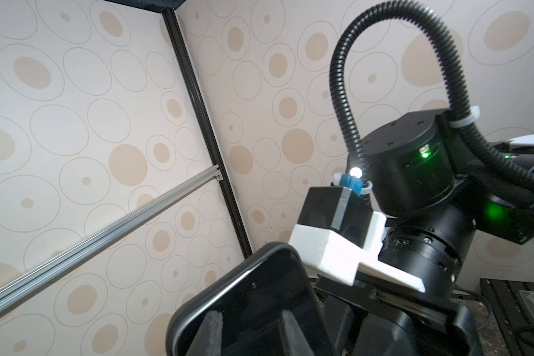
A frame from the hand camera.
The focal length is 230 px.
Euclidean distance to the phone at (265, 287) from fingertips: 2 centimeters
